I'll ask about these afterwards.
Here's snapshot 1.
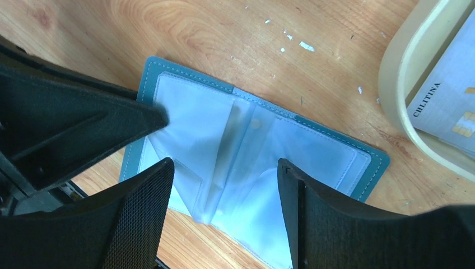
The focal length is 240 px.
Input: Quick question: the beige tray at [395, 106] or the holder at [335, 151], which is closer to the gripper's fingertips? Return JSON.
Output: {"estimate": "holder"}
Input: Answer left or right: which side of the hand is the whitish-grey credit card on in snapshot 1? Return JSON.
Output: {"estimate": "right"}
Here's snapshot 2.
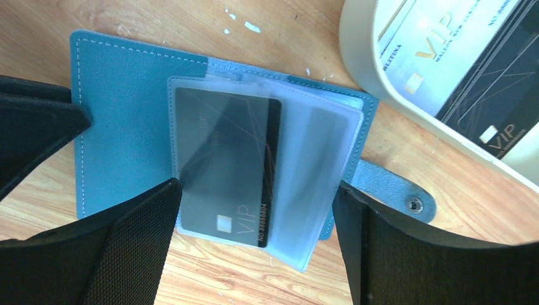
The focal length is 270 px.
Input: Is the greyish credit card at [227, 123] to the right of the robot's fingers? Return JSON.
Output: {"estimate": false}
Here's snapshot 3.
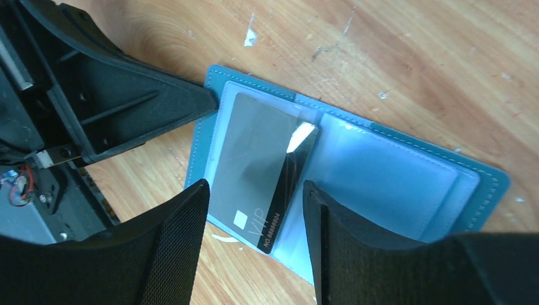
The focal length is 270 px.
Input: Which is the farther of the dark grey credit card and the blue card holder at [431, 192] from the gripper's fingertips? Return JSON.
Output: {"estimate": "blue card holder"}
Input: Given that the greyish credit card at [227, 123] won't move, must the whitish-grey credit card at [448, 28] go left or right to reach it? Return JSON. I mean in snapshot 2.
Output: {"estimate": "left"}
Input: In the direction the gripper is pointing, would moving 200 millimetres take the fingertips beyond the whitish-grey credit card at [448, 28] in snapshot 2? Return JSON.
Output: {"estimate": true}
